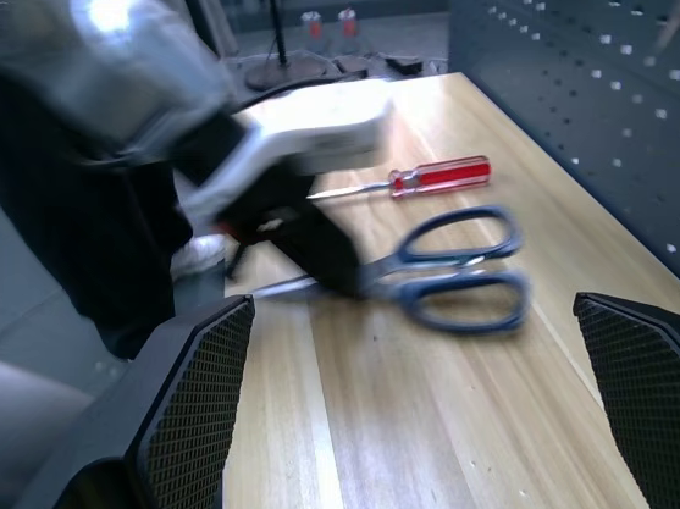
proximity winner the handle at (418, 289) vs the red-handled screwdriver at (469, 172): handle
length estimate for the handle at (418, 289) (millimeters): 77
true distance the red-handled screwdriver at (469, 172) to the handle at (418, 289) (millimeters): 141
